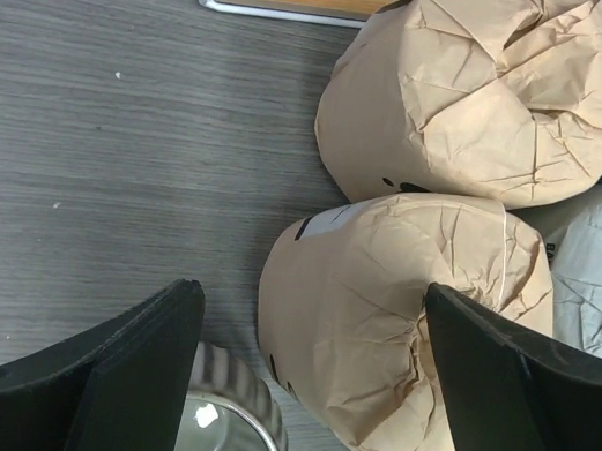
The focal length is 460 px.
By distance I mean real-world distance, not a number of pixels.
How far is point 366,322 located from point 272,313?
0.075 m

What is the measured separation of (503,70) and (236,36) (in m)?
0.146

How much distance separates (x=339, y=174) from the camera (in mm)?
248

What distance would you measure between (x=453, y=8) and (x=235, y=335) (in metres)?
0.187

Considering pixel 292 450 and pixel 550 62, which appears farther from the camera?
pixel 292 450

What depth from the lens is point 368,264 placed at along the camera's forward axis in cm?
14.6

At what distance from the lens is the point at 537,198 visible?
169 millimetres

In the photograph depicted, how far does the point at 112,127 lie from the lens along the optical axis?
23.6 centimetres

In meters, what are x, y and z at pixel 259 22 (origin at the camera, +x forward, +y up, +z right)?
(0.256, 0.113, -0.023)

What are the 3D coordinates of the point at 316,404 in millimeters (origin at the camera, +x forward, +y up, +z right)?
(153, -61, 5)

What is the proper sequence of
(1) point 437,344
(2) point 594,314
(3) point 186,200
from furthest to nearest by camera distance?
(3) point 186,200 > (2) point 594,314 > (1) point 437,344

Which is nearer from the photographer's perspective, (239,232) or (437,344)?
(437,344)

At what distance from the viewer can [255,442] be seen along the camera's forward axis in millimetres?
185

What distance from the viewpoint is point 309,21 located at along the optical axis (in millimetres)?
261

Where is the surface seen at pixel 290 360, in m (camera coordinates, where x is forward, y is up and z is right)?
(0.176, -0.053, -0.004)

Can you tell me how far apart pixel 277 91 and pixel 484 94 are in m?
0.132

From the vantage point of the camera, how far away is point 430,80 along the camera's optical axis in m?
0.156

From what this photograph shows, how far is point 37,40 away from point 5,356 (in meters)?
0.154

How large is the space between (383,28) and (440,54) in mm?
32

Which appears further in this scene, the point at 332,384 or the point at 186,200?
the point at 186,200

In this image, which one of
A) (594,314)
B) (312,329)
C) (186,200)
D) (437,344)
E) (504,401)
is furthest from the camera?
(186,200)

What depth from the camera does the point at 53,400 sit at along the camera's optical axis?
0.220 feet

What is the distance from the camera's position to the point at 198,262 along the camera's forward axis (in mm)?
246
